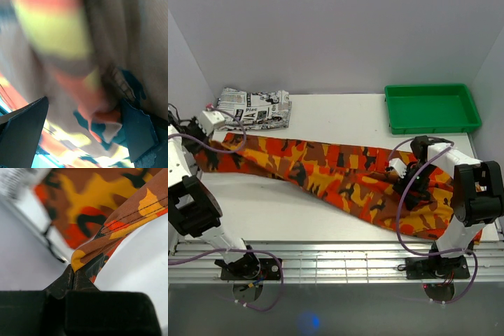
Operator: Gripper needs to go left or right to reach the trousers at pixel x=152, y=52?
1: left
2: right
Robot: 2
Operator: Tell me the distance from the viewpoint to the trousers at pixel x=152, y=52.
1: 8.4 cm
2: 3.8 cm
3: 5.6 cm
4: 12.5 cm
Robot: 1
